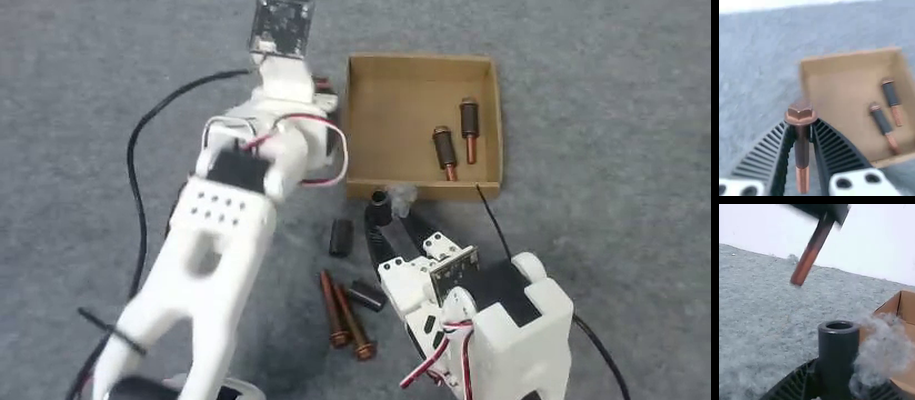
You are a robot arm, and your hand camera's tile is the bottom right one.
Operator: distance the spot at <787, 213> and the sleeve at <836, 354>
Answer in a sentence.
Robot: The distance from the spot at <787, 213> to the sleeve at <836, 354> is 48.2 centimetres.
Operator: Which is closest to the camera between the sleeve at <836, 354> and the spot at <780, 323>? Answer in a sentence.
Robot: In the depth comparison of the sleeve at <836, 354> and the spot at <780, 323>, the closer one is the sleeve at <836, 354>.
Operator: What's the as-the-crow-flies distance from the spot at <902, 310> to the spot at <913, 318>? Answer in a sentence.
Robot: The spot at <902, 310> and the spot at <913, 318> sit about 1.5 centimetres from each other.
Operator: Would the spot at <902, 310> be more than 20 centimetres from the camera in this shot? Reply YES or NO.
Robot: YES
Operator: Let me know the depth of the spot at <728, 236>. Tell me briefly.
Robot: The depth of the spot at <728, 236> is 66.8 centimetres.
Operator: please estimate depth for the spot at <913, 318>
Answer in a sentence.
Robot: The z-distance from the camera to the spot at <913, 318> is 27.9 centimetres.
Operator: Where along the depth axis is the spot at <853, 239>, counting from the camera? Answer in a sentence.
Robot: The camera sees the spot at <853, 239> at a depth of 46.5 centimetres.
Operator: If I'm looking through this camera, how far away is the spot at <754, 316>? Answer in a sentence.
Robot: In camera coordinates, the spot at <754, 316> has a depth of 32.4 centimetres.
